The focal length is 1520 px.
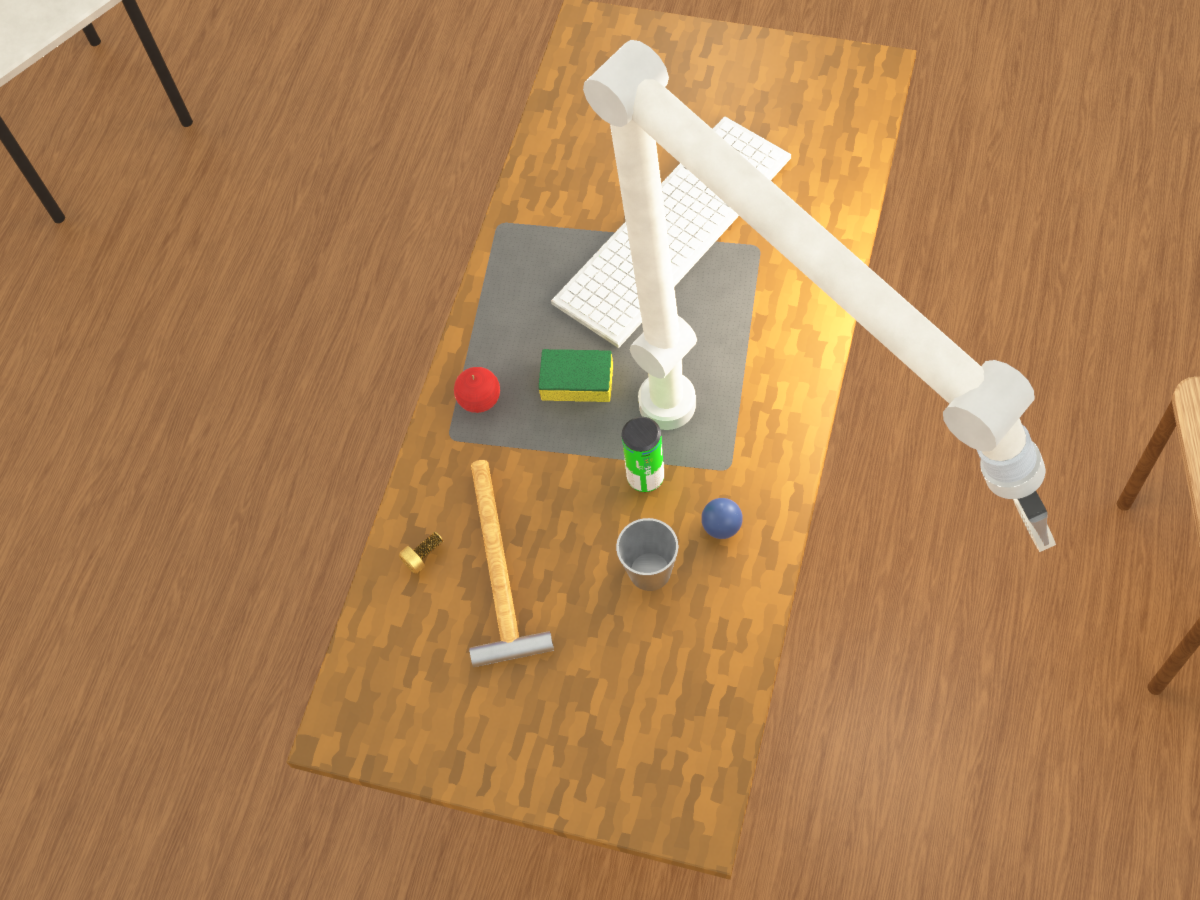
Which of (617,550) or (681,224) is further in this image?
(681,224)

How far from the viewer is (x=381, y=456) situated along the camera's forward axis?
10.475 ft

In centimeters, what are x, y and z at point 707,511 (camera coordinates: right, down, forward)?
(14.7, 8.4, 207.4)

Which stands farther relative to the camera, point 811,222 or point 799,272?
point 799,272

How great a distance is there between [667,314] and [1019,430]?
1.841 feet

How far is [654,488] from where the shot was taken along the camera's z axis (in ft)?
7.019

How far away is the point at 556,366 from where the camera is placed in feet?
7.247

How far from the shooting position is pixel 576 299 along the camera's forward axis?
89.94 inches

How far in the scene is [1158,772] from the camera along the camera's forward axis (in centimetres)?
277.6

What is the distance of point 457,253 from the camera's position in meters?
3.417

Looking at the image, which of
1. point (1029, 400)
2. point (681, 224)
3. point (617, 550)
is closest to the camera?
point (1029, 400)

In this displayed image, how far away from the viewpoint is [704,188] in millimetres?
2362

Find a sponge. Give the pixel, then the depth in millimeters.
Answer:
[576,375], 2200 millimeters

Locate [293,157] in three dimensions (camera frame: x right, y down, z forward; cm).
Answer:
(-72.1, -68.8, 357.7)

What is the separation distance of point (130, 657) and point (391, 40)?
5.360ft

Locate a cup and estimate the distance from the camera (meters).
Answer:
(648, 552), 2.099 meters

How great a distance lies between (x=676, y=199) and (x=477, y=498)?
0.582 m

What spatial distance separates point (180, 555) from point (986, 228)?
1864 millimetres

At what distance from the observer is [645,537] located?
6.784 ft
